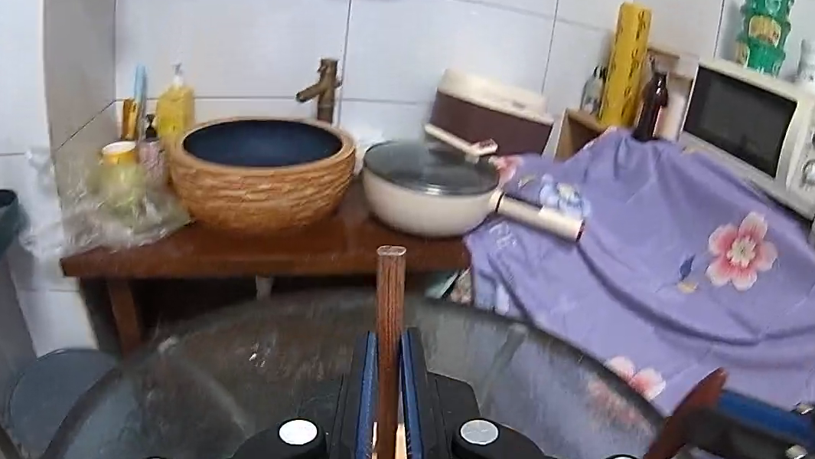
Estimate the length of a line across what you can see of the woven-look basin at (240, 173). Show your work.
Actual span ≈ 34.5 cm
Opposite edges: (171, 175), (352, 175)
Span in the image = 352 - 171 = 181 px
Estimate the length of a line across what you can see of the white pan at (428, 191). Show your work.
Actual span ≈ 17.5 cm
Opposite edges: (471, 229), (473, 145)
Span in the image = √((473 - 471)² + (229 - 145)²) = 84 px
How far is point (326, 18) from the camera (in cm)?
107.4
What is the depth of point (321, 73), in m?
1.05
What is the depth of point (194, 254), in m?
0.78
